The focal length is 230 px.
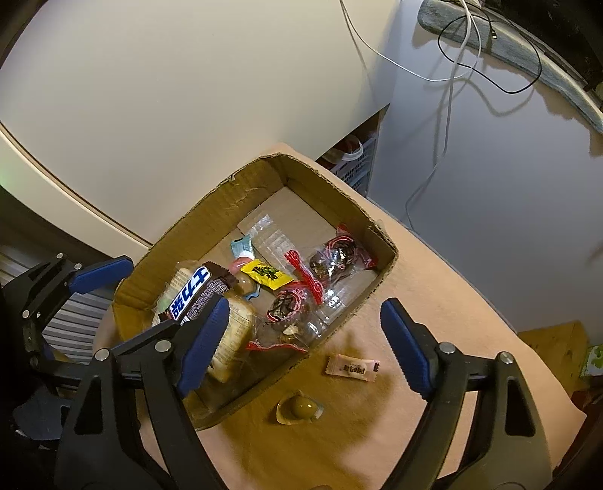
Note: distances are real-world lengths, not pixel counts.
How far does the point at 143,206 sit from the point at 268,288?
184 millimetres

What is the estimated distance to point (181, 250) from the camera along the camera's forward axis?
0.231 metres

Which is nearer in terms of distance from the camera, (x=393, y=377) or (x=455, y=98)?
(x=393, y=377)

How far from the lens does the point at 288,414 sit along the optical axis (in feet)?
0.591

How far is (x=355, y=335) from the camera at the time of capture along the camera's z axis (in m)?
0.206

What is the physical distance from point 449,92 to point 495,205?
31.6 centimetres

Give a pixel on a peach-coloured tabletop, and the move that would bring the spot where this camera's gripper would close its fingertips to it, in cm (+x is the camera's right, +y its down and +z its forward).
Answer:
[433, 271], offset (13.8, -0.1, 9.0)

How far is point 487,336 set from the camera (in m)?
0.179

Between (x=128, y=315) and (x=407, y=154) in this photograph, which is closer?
(x=128, y=315)

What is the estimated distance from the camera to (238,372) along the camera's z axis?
0.606 feet

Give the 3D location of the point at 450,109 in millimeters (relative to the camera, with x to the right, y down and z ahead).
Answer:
(336, -293, 389)

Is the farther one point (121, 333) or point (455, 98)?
point (455, 98)

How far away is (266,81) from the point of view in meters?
0.247

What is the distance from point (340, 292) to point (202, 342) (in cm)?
16.1

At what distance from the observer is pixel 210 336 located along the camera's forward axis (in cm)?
8.8

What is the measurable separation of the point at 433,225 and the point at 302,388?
29.02 inches

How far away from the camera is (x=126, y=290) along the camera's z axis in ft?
0.658

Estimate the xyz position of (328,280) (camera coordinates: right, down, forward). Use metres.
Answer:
(0.022, 0.034, 0.188)
